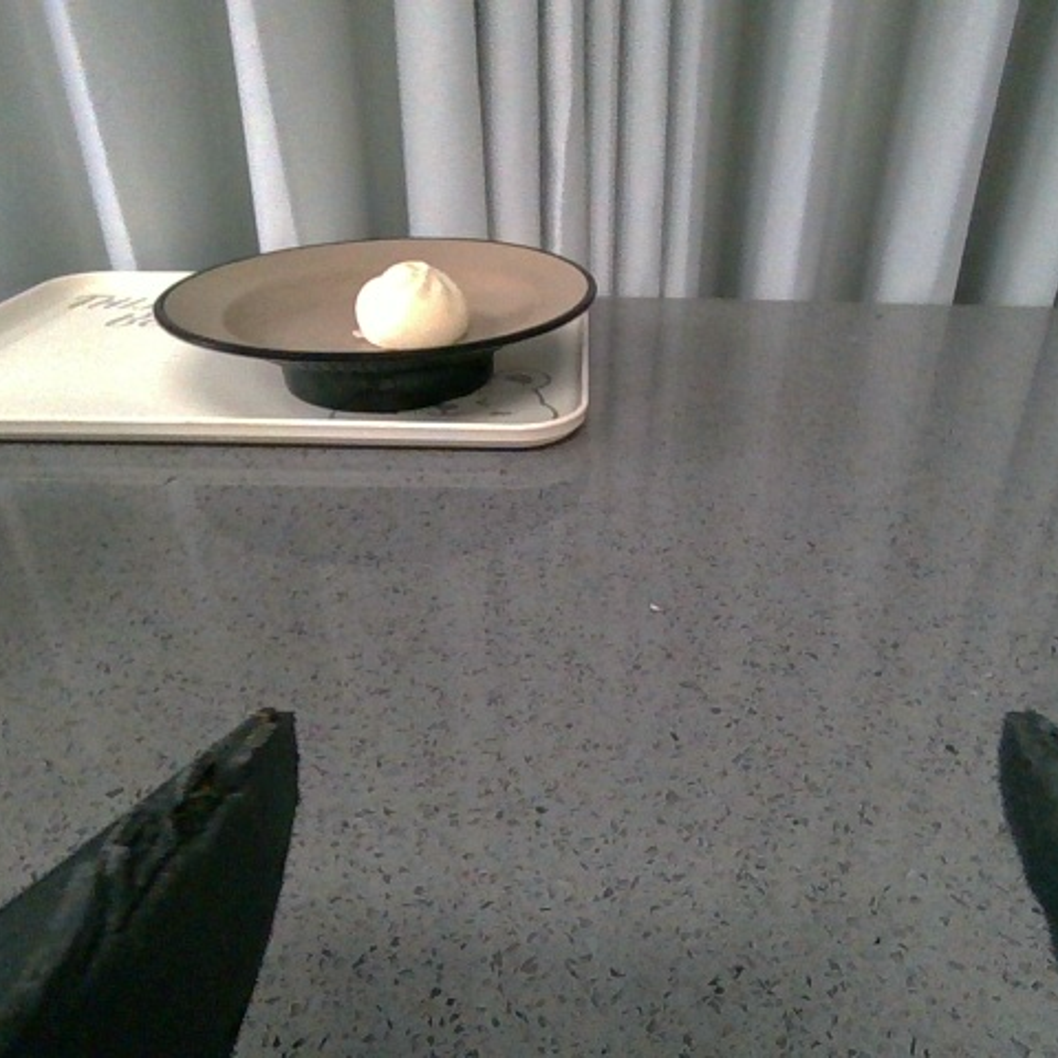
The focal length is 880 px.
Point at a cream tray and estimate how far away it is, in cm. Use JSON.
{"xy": [51, 375], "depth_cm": 50.0}
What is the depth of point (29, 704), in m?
0.261
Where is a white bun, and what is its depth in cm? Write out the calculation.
Location: (411, 307)
Endpoints: (355, 305), (466, 305)
Size in pixels = 466 - 355 = 111 px
Actual size ≈ 5.7 cm
Depth = focal length · actual size / size in pixels = 880 · 5.7 / 111 = 45.2 cm
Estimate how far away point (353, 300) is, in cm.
53.0
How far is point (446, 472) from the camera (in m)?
0.399
